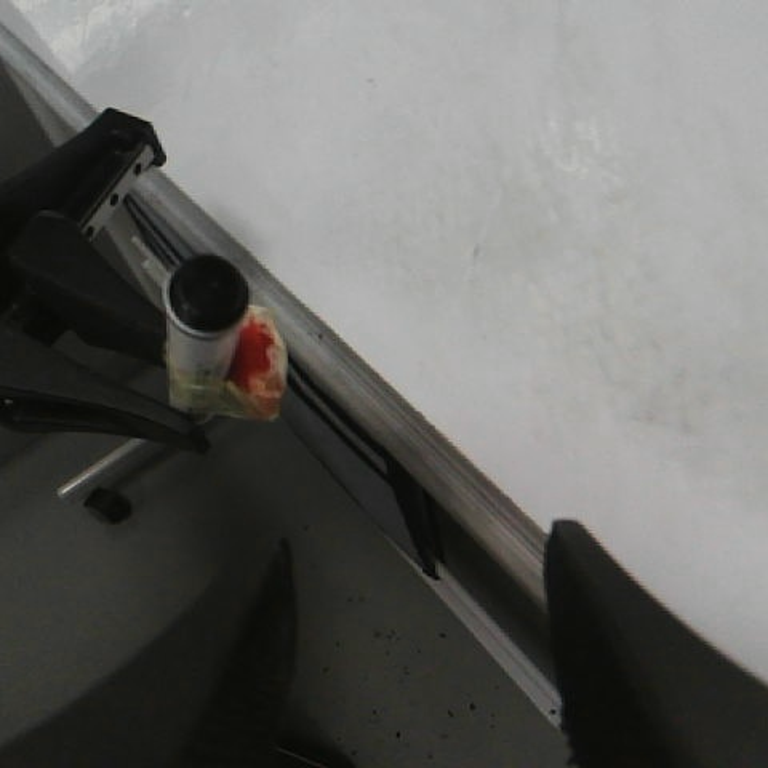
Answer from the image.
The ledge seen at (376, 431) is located 18.2 centimetres from the end effector's fingertips.
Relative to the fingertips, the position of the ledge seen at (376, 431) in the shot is higher.
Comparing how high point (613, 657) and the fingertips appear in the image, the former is lower.
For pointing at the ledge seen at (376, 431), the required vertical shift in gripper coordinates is down.
